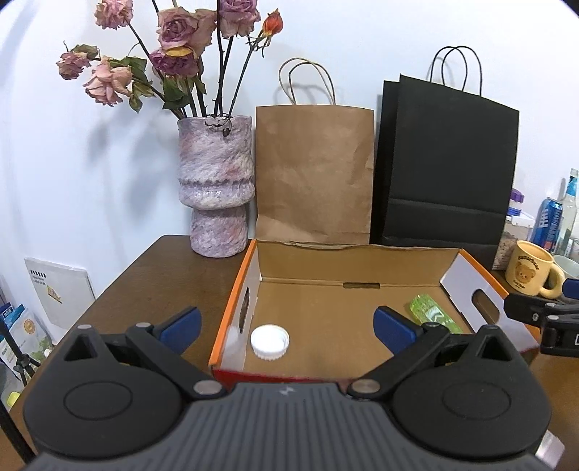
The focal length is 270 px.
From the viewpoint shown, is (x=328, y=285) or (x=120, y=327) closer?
(x=120, y=327)

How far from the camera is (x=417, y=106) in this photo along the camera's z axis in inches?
13.41

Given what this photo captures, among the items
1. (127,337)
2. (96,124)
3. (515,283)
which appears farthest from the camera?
(96,124)

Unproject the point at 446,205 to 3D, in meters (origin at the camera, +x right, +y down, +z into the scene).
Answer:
(0.264, -0.060, 0.392)

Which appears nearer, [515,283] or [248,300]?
[248,300]

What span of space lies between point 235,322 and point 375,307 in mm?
205

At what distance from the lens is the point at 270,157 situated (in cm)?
45.0

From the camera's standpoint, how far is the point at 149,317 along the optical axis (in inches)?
12.23

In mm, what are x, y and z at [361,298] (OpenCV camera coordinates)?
(105, 81, 370)

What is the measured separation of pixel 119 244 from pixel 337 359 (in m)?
0.611

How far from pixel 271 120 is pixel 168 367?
439mm

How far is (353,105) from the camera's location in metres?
0.443

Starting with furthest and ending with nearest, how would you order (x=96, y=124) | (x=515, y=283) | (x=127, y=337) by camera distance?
(x=96, y=124), (x=515, y=283), (x=127, y=337)

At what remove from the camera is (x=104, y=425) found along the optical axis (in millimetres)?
37

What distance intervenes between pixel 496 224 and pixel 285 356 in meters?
0.434

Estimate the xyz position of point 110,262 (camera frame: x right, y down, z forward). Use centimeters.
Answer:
(-49.5, 5.8, 63.7)

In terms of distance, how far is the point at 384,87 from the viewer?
39.8cm

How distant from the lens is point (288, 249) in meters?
0.379

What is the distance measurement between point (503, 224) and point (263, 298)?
452mm

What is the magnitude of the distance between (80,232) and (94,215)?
0.322 ft

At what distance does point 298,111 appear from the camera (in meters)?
0.415

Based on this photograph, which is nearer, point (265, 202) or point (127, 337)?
point (127, 337)

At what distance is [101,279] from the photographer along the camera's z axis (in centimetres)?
66.8
